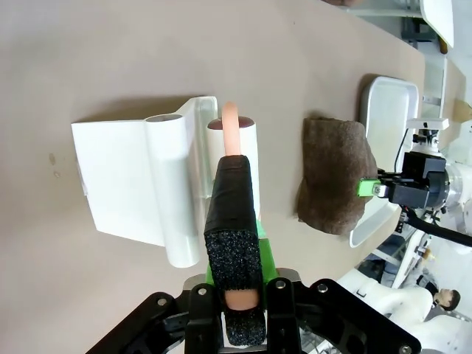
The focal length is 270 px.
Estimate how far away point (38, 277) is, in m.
0.200
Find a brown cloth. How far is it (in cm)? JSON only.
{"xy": [338, 158], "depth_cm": 34.0}
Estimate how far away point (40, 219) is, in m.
0.191
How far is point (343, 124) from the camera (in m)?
0.323
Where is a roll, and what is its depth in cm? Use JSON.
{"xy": [166, 130], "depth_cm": 14.9}
